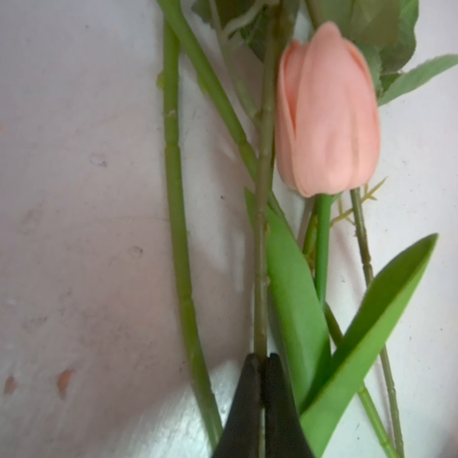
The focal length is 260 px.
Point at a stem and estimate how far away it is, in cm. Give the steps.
Pixel: (171, 48)
Edge pixels: (163, 40), (207, 435)
Apparent size = √((207 − 163)² + (435 − 40)²) = 397 px
Physical size ≈ 13.4 cm
Depth = focal length × physical size / apparent size = 260 × 13.4 / 397 = 8.8 cm
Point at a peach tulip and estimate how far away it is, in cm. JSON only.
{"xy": [326, 123], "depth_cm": 7.1}
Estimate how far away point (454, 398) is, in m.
0.19
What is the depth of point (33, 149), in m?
0.07
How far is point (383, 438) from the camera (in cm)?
14.7
